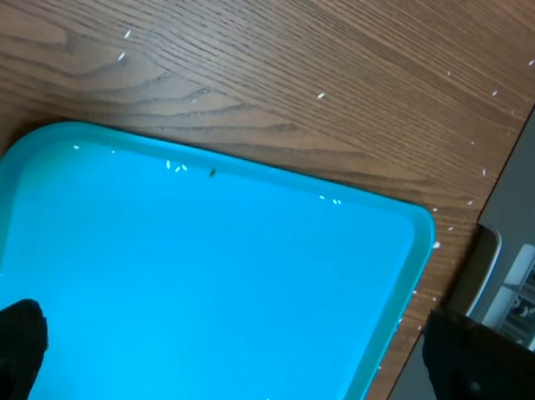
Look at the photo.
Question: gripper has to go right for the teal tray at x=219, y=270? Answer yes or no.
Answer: no

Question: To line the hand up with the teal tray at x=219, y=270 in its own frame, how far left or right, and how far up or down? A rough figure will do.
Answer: left by 1 in / down by 6 in

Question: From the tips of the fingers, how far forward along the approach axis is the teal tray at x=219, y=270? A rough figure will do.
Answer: 8 in

